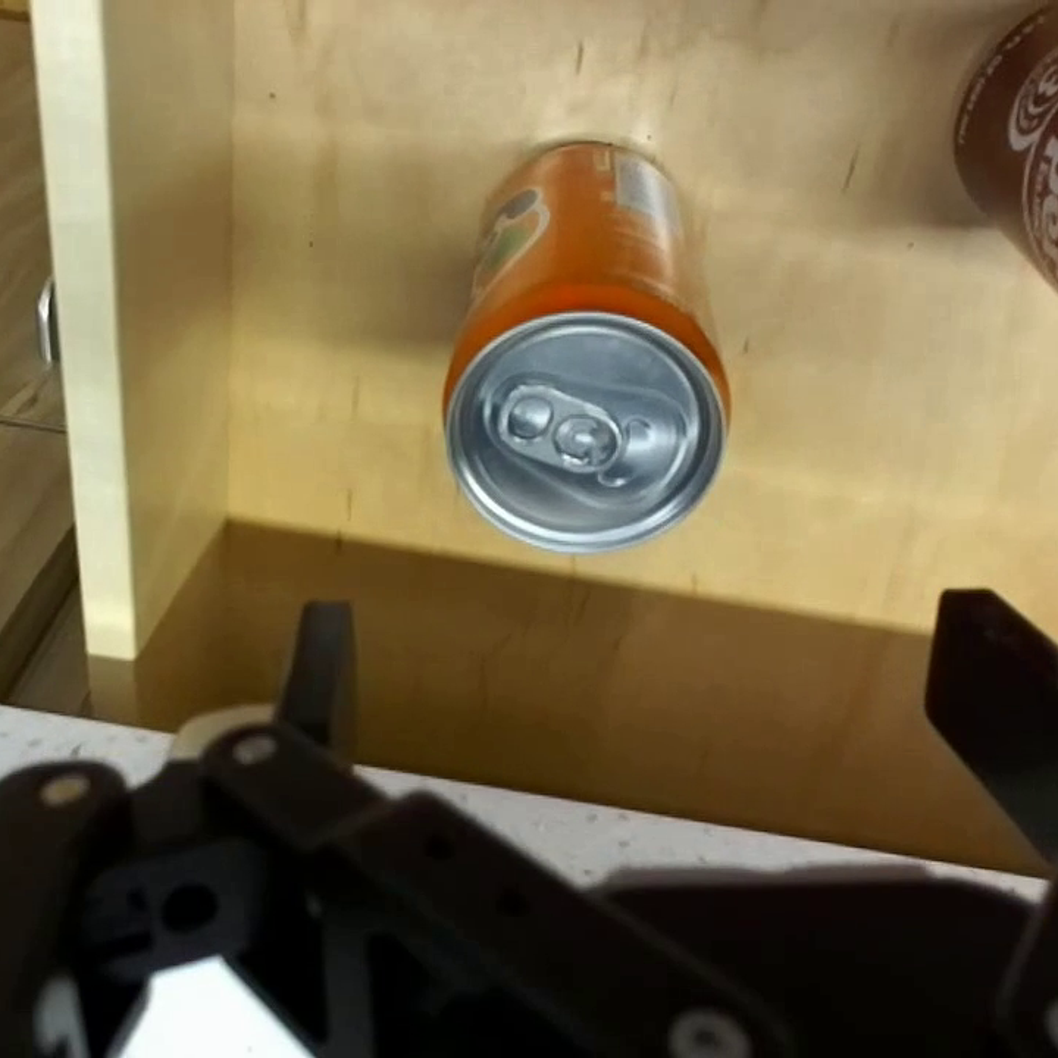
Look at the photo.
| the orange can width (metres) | 0.051 |
